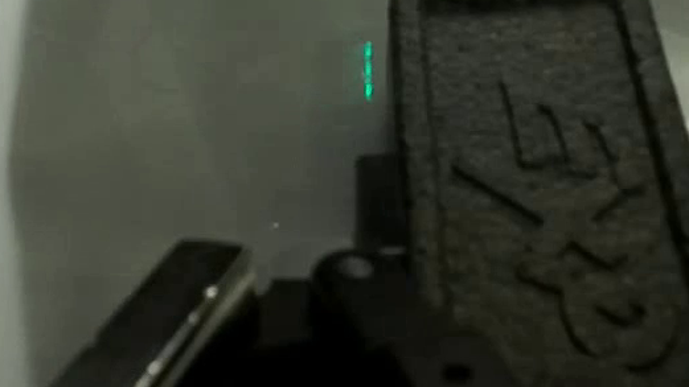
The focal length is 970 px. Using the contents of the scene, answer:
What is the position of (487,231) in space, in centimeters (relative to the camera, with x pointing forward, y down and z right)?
(15.1, 0.6, 2.2)

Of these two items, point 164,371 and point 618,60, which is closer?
point 164,371

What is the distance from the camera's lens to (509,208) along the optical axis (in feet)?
0.502

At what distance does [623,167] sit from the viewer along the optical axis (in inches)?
6.15

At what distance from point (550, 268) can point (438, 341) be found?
5.0cm

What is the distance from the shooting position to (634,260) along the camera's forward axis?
0.482ft

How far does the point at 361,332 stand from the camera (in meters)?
0.106

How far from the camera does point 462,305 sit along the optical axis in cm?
14.3

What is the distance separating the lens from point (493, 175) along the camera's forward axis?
156 millimetres

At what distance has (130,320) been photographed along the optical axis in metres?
0.112

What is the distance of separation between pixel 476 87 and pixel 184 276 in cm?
7.1

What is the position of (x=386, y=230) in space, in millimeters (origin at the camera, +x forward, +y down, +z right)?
(140, 5, 6)

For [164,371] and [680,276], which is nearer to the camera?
[164,371]

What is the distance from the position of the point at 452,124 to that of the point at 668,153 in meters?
0.035

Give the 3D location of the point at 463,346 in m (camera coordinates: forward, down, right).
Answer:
(0.100, 0.016, 0.012)

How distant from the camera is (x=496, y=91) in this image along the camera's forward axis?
16.7cm

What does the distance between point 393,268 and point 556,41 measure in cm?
7.0

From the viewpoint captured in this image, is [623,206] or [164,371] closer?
[164,371]

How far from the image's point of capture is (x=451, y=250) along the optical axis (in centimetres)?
14.9
